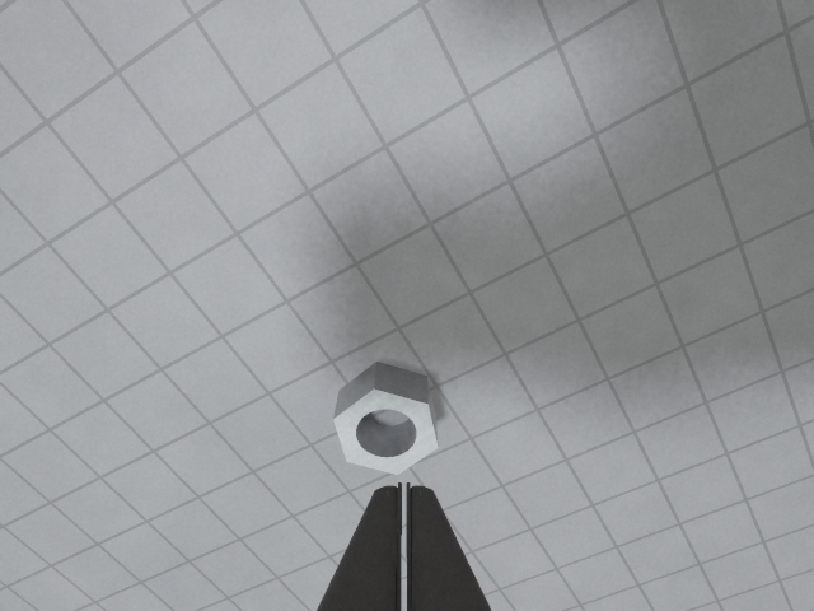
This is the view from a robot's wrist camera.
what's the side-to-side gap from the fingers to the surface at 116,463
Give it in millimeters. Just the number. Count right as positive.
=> -89
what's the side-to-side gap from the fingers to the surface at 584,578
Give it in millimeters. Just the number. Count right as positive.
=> 62
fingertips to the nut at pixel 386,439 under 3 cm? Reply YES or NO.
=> NO
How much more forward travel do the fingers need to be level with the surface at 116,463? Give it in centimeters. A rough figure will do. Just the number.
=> 6
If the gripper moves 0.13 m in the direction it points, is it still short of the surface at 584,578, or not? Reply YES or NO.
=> NO
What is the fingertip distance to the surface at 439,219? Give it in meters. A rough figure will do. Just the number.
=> 0.07
